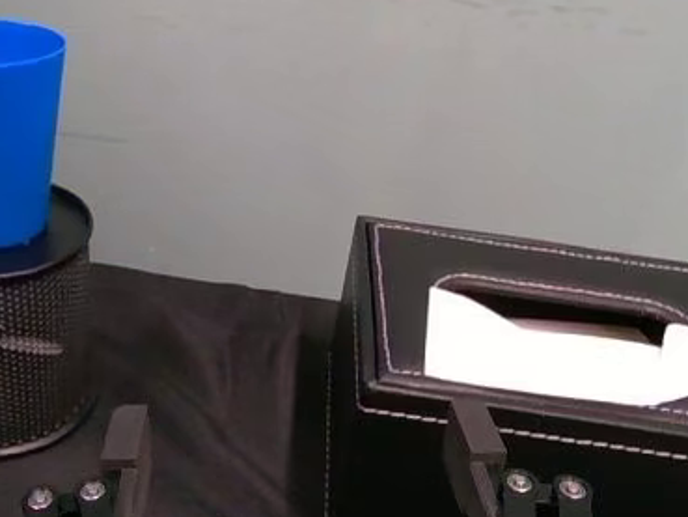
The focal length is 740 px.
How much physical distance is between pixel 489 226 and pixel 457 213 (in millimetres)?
36

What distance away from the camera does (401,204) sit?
0.753m

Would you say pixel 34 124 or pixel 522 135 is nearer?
pixel 34 124

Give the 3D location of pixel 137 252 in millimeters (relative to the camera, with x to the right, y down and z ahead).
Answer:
(-225, -6, 781)

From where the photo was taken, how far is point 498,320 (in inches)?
12.03

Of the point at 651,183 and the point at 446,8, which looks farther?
the point at 651,183

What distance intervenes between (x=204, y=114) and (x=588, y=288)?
1.497ft

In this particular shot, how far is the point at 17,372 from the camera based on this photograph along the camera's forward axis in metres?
0.297

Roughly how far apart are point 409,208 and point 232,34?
0.813 feet

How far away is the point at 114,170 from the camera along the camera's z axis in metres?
0.727

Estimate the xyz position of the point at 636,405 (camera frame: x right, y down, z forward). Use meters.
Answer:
(0.100, 0.050, 0.276)

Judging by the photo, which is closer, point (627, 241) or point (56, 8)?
point (56, 8)

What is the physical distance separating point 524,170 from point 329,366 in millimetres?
404

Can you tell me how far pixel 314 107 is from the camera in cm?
69.6

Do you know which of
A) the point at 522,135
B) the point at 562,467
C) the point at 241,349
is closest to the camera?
the point at 562,467

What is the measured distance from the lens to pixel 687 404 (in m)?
0.282

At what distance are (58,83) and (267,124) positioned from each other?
0.438m

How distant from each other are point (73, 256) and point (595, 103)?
21.65 inches

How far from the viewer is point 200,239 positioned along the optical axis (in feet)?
2.532

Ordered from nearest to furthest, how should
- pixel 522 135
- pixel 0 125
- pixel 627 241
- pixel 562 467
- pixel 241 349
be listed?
pixel 0 125 → pixel 562 467 → pixel 241 349 → pixel 522 135 → pixel 627 241

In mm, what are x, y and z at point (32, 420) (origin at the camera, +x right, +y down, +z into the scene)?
(-136, 72, 315)

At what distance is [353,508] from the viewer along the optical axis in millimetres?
292

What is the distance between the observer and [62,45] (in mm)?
270
